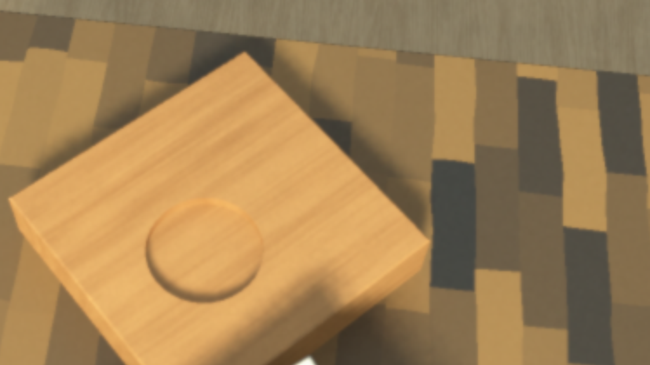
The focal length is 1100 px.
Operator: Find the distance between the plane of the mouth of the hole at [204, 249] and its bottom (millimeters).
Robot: 3 mm
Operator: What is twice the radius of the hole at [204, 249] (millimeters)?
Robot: 27 mm
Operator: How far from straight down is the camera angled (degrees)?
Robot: 31°
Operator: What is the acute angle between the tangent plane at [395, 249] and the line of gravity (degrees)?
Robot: 89°
